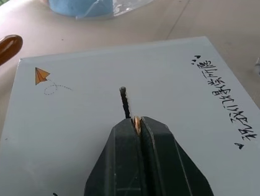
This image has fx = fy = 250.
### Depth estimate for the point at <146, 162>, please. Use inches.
2.8

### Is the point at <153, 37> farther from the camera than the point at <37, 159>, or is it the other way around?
point at <153, 37>

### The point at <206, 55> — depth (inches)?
6.1

